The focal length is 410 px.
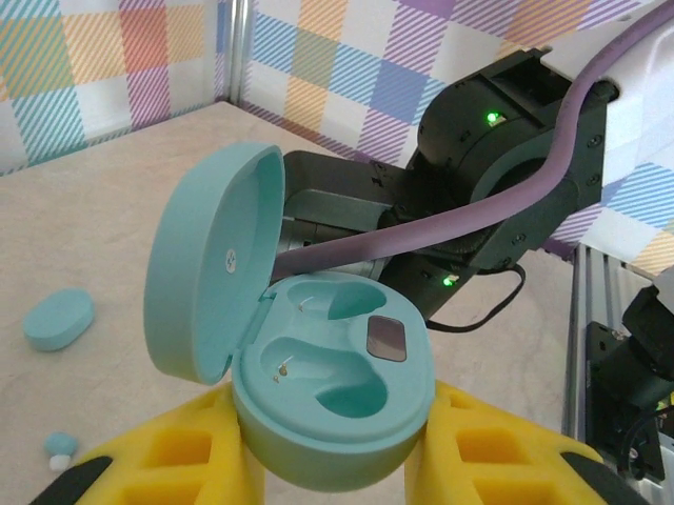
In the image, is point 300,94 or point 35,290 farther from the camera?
point 300,94

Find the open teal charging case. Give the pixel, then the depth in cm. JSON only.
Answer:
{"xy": [332, 389], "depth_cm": 8.3}

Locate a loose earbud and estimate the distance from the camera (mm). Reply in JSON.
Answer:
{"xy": [61, 446], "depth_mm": 295}

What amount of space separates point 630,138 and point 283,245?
6.38 inches

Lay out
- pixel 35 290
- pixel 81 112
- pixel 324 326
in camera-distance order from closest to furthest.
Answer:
pixel 324 326
pixel 35 290
pixel 81 112

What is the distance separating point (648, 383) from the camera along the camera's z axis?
416 millimetres

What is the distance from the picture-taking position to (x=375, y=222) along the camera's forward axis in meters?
0.20

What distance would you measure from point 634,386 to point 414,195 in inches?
15.28

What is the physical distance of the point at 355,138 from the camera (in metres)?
0.82

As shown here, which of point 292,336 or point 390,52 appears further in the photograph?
point 390,52

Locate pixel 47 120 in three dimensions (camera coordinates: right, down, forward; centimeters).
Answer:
(-38.6, -18.2, 55.8)

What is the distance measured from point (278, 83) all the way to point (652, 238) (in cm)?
72.4

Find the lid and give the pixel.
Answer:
(211, 273)

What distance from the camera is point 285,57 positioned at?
800 mm

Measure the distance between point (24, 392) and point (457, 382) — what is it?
0.39 metres

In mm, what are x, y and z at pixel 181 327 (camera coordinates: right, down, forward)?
(-25, 12, 70)

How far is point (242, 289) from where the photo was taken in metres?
0.10

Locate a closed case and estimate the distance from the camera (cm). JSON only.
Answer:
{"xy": [58, 319], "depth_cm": 35.8}

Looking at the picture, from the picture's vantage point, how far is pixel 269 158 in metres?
0.10

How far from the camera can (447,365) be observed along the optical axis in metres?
0.45

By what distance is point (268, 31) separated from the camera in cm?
78.9
